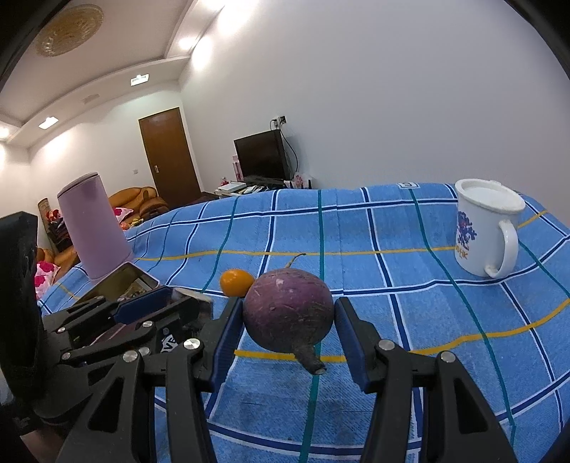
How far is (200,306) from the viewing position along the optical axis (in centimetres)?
15.5

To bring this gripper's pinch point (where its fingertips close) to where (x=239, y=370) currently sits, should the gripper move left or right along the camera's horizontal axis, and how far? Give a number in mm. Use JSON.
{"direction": "left", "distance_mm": 43}

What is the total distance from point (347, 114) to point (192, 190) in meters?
3.792

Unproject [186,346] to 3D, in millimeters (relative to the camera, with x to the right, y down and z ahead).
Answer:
(-40, 39, 72)

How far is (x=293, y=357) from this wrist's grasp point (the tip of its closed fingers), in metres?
0.070

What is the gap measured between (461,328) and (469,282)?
0.080 meters

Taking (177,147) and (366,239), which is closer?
(366,239)

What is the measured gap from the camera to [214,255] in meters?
0.336

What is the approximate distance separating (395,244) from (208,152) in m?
3.636

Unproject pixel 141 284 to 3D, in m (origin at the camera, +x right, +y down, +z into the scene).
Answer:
(-0.241, 0.065, 0.299)

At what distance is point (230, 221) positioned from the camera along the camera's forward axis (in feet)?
1.238

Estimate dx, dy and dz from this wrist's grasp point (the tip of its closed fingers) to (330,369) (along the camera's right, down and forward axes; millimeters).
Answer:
(33, 62, 23)

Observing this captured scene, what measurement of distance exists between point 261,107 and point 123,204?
2.915 metres

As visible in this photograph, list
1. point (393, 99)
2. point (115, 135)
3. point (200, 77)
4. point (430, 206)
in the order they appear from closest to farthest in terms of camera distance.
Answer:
point (430, 206)
point (393, 99)
point (200, 77)
point (115, 135)

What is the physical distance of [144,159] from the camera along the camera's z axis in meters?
3.335

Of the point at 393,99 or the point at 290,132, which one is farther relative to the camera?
the point at 290,132

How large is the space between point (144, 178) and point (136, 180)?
0.152 meters

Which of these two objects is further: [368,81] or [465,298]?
[368,81]

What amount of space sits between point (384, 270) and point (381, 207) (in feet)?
0.360

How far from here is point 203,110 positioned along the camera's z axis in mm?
2741

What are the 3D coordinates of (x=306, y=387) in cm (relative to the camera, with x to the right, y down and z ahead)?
(1.4, 10.9, 14.2)

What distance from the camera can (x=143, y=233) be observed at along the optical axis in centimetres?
45.5

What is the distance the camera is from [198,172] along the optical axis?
405.5cm

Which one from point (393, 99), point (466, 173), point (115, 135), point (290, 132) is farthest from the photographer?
point (115, 135)

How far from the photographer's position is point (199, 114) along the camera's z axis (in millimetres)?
2916

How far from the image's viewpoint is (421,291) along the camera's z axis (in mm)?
193

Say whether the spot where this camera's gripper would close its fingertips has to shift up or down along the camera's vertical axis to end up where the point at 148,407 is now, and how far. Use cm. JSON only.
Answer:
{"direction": "down", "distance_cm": 2.1}
